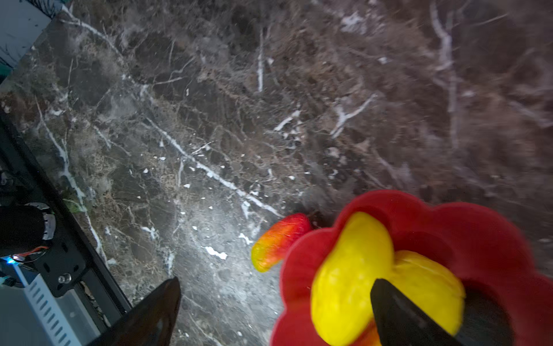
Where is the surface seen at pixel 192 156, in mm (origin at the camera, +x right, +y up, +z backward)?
(-114, 25, -271)

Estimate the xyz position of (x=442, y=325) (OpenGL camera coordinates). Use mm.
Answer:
(124, -102, -142)

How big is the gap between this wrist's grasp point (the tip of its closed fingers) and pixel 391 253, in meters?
0.12

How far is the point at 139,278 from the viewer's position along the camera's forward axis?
271 mm

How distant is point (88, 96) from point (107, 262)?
0.800ft

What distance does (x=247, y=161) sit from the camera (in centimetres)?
25.8

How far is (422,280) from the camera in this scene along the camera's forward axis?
0.499 ft

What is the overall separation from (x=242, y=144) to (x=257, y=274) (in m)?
0.16

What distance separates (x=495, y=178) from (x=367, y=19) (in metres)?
0.23

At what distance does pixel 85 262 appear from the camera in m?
0.28

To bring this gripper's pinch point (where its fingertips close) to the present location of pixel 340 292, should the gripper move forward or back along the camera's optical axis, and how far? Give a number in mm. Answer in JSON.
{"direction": "forward", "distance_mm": 59}

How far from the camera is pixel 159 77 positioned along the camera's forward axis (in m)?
0.29

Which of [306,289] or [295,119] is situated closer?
[306,289]

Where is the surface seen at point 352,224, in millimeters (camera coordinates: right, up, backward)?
(72, -41, -178)

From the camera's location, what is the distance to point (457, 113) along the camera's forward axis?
0.22 metres

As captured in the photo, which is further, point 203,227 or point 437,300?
point 203,227

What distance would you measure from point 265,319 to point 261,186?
0.15m

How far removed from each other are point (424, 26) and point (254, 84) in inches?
8.58

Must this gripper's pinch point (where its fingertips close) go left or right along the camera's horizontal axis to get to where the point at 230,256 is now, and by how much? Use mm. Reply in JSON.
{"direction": "left", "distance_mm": 56}

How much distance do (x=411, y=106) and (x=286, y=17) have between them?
19.6 centimetres

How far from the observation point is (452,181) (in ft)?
0.71

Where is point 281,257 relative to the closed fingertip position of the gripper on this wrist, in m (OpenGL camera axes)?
(0.008, -0.030, -0.112)

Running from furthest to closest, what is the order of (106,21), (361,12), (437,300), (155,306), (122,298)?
(106,21), (122,298), (361,12), (437,300), (155,306)

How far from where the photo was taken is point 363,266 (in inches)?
6.05

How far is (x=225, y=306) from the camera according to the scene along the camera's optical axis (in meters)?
0.25

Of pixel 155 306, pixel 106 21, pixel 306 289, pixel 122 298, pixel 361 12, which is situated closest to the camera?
pixel 155 306
